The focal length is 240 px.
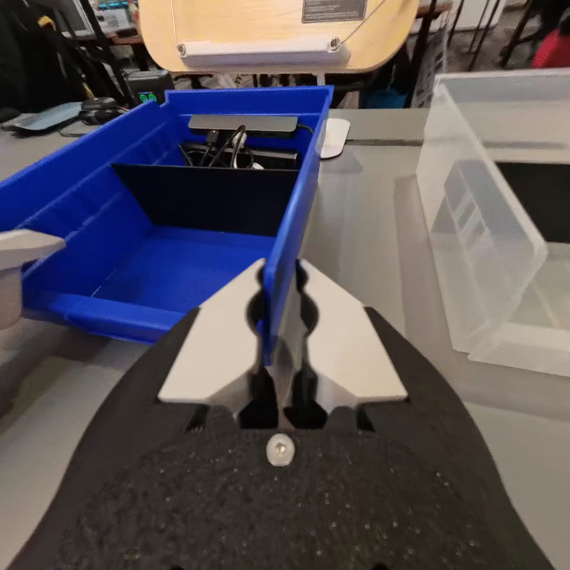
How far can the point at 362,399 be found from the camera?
6.3 centimetres

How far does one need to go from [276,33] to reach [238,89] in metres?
0.081

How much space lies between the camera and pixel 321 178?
34.1 cm

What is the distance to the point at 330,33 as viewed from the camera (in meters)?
0.270

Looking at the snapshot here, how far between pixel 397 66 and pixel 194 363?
7.495 ft

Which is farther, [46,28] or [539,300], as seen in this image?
[46,28]

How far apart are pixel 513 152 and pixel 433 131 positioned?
138 millimetres

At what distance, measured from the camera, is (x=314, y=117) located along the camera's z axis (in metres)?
0.275

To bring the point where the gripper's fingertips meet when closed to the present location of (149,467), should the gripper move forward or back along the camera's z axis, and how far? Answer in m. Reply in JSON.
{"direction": "back", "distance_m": 0.105}

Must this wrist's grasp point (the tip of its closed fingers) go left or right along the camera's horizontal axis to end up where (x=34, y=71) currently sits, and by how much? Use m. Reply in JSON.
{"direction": "left", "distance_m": 0.890}

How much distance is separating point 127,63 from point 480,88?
399.1 cm

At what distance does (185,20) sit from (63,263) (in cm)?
33.8

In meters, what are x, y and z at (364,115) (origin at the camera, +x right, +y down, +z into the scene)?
(0.161, -0.341, 0.482)

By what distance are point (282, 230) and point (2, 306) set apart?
0.189 metres

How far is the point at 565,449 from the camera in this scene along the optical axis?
13.6 cm

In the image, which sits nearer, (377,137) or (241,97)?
(241,97)

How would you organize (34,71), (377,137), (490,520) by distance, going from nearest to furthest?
(490,520), (377,137), (34,71)

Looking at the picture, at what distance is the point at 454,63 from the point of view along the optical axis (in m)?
3.166

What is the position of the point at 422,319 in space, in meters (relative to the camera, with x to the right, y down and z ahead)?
(0.111, 0.028, 0.193)

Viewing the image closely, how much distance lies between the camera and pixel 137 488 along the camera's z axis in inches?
1.75

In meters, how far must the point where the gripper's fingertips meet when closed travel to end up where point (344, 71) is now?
0.281

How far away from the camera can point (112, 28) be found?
2026 millimetres

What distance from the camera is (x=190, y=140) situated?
31.9 centimetres

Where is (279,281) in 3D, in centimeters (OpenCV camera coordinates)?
(-0.3, -0.2, 13.0)

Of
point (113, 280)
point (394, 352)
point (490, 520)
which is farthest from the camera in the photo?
point (113, 280)

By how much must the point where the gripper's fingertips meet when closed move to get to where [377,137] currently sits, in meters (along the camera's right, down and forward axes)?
(0.160, -0.239, 0.260)

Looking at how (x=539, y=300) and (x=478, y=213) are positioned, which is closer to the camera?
(x=478, y=213)
